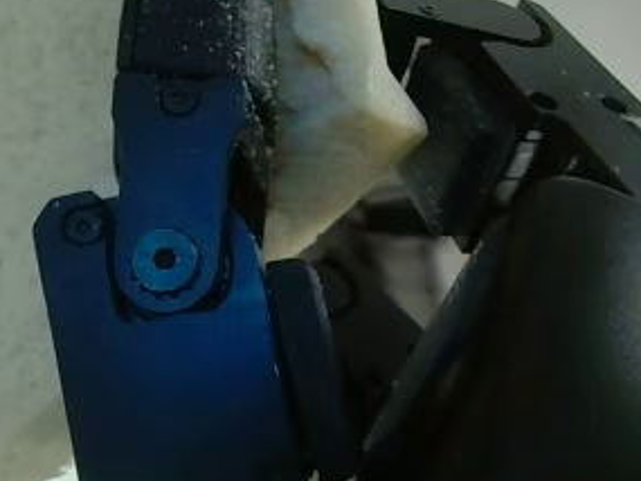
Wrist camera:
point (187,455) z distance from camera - 68 millimetres
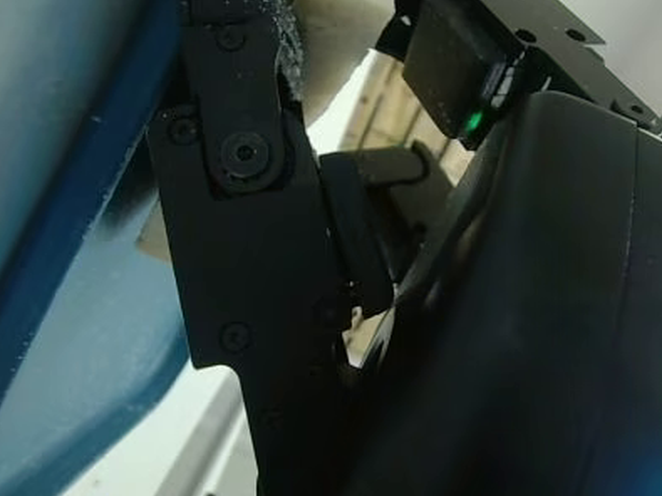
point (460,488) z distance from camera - 52 millimetres
